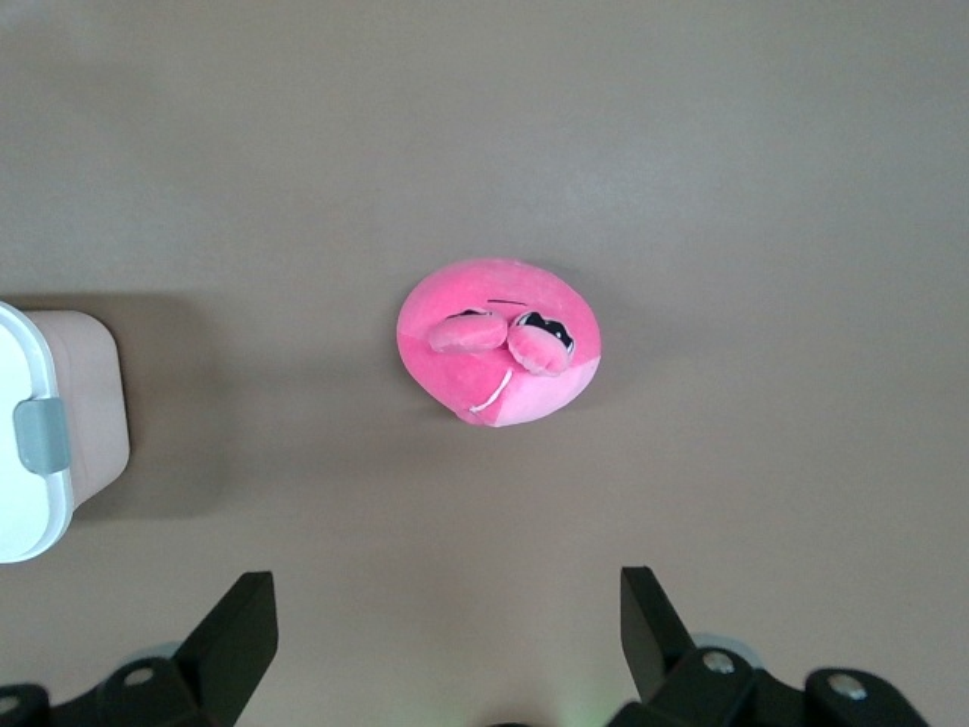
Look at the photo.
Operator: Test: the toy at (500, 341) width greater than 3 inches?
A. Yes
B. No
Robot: A
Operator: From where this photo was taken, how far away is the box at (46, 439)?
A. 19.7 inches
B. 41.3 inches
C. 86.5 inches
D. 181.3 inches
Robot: A
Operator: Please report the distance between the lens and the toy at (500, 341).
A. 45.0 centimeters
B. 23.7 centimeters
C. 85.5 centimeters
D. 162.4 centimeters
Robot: A
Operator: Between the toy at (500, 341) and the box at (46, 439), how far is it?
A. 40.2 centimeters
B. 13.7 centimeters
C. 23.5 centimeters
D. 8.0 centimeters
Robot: A
